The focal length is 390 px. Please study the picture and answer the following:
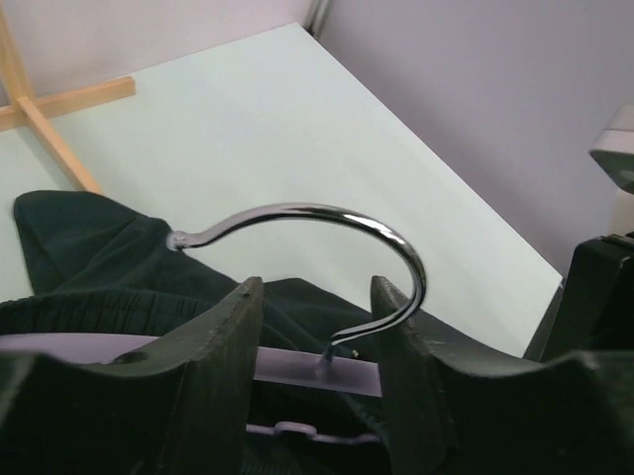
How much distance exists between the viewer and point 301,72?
0.709 m

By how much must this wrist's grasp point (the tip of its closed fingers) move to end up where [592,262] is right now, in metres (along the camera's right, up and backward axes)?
(0.126, 0.008, -0.025)

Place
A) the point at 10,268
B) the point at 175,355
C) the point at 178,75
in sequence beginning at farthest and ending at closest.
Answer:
1. the point at 178,75
2. the point at 10,268
3. the point at 175,355

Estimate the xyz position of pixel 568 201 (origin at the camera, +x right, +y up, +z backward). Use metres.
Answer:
(0.433, 0.069, -0.670)

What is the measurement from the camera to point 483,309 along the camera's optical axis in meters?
0.597

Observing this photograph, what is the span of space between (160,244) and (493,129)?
0.588 metres

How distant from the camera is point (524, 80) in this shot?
61.4 centimetres

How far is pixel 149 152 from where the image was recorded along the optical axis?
0.521 m

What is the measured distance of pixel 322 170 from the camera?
613 mm

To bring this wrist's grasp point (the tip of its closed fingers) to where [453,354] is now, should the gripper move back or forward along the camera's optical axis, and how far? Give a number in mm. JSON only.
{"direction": "back", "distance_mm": 74}

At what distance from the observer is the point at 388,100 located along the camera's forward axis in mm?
798

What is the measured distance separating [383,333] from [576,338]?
115mm

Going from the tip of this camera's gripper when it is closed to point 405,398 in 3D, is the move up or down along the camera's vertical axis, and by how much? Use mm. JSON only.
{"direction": "down", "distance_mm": 19}

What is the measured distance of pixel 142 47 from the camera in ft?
1.816

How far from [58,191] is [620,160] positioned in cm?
49.7

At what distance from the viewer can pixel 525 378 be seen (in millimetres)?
43

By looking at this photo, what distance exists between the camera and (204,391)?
7.6 cm

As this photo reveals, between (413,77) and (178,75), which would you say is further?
(413,77)

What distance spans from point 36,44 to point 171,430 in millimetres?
554

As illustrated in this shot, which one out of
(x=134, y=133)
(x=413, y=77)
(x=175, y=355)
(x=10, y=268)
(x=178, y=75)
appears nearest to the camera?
(x=175, y=355)

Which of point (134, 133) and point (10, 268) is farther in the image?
point (134, 133)

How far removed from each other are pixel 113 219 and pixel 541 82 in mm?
641

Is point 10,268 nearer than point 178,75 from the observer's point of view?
Yes

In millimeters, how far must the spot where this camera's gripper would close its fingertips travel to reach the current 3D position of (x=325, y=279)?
373

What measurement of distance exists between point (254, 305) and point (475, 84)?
680mm

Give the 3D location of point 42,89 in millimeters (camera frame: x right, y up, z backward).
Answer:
(-355, 193, -489)

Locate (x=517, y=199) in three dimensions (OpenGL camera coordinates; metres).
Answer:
(0.373, 0.078, -0.728)
